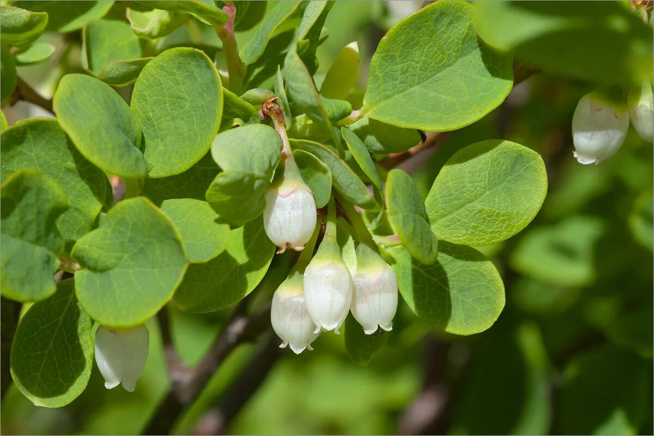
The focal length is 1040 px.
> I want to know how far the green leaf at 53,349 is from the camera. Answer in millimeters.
I'd say 95 millimeters.
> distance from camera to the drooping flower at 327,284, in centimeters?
Looks like 9.2 centimeters.
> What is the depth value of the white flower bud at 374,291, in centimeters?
Maybe 9.4 centimeters.
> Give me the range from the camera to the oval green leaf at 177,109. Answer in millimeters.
I'd say 93 millimeters.
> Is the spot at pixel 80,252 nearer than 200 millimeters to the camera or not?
yes
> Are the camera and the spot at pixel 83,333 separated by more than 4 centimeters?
yes
